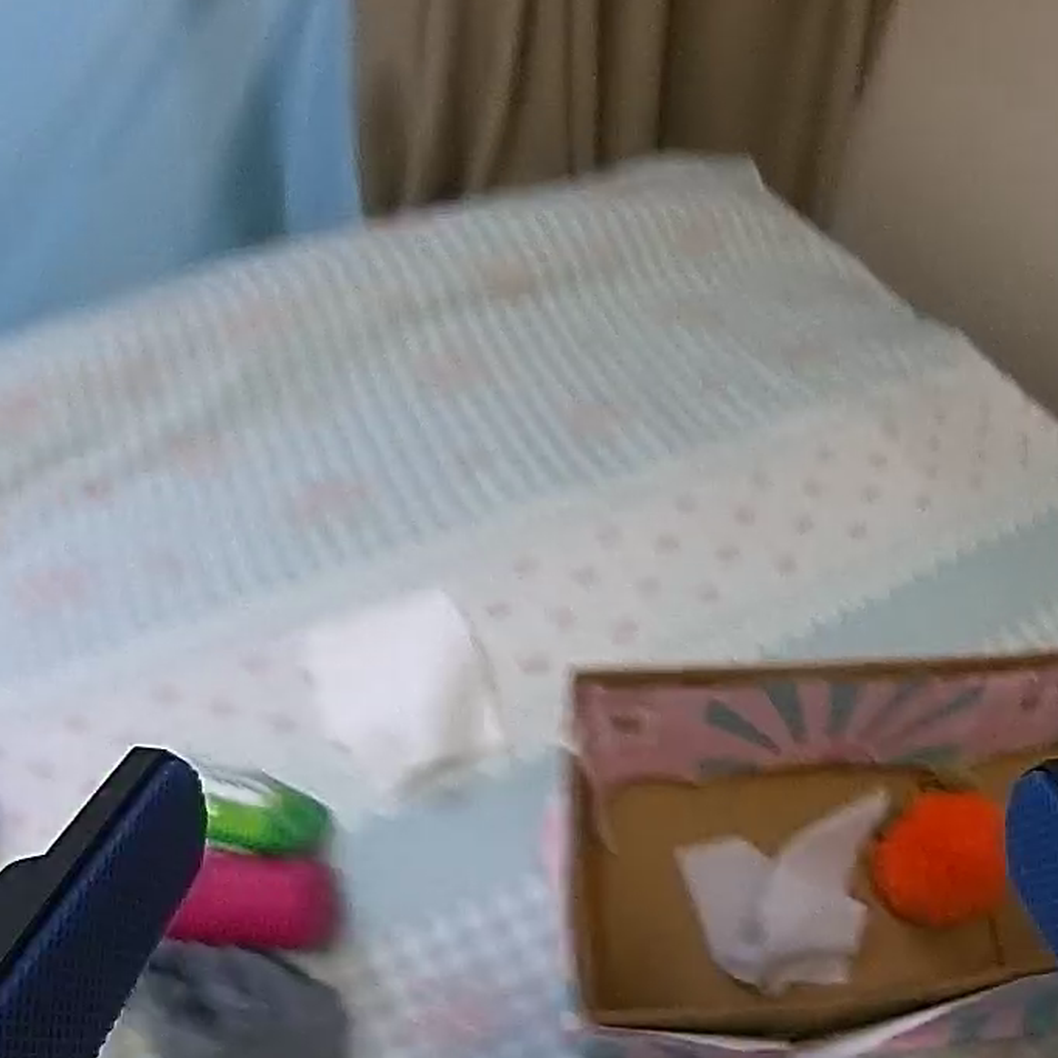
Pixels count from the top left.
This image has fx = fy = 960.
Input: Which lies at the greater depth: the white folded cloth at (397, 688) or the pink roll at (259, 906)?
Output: The white folded cloth is deeper.
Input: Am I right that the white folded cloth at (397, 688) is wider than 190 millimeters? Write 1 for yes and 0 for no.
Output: 0
